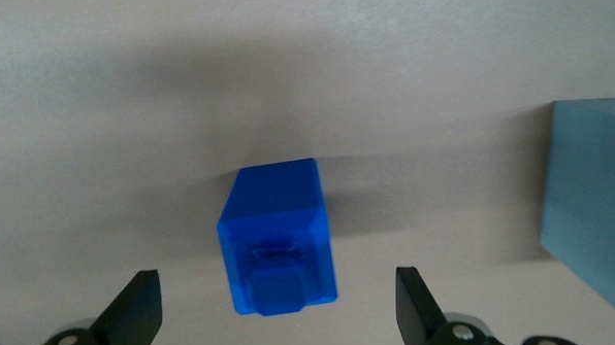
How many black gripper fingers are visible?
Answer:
Two
Does the robot need to move its hand up or down, as its camera sees things, to point at the pale block @ (x=591, y=192)?
Answer:
Head up to aim at the pale block @ (x=591, y=192).
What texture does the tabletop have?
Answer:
Plain, with a fine grain
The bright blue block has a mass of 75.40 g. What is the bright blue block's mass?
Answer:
75.40 g
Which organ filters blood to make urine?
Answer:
The kidney
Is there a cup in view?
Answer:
No, there isn't
Left of the end effector or right of it, where's the pale block @ (x=591, y=192)?
Answer:
Right.
Tell me how much farther the gripper must advance to line up with the pale block @ (x=591, y=192). Use m.
Answer:
0.042 meters ahead.
